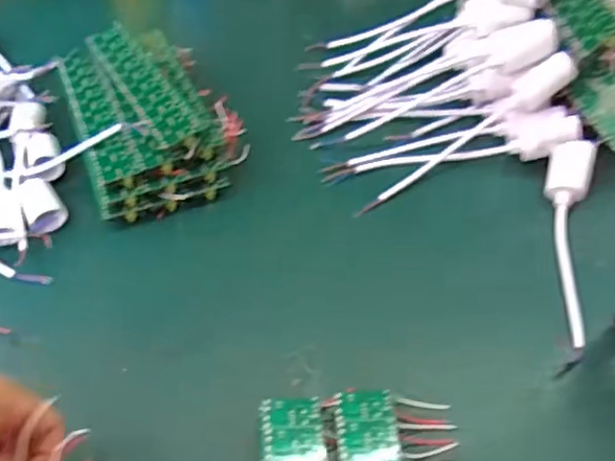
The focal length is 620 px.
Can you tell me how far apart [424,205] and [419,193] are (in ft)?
0.042

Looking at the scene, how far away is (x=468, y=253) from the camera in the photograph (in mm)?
514

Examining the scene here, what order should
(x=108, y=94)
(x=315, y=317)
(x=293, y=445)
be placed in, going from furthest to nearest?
(x=108, y=94) > (x=315, y=317) > (x=293, y=445)

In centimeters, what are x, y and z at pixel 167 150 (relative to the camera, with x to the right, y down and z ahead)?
(-11.6, -6.7, 51.7)

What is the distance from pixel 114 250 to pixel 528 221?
1.113 ft

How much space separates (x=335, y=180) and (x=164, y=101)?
163 mm

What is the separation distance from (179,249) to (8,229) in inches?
5.69

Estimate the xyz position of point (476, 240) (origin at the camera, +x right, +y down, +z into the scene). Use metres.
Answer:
(0.134, 0.010, 0.519)

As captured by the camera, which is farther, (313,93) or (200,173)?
(313,93)

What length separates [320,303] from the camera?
1.634 feet

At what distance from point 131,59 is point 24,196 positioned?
168 millimetres

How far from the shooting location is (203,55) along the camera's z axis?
91.5 centimetres

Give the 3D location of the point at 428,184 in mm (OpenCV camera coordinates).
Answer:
(102, -38, 555)

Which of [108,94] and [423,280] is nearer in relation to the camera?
[423,280]

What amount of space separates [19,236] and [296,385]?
267mm

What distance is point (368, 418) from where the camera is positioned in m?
0.388

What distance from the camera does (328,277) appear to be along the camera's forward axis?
1.665 ft

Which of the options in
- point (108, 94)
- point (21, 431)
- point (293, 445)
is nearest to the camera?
point (21, 431)

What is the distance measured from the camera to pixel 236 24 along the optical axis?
902 mm

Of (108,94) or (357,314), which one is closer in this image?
(357,314)

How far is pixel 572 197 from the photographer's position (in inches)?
20.86

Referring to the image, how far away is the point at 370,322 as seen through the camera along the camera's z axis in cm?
49.4

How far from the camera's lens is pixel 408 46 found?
2.282 feet
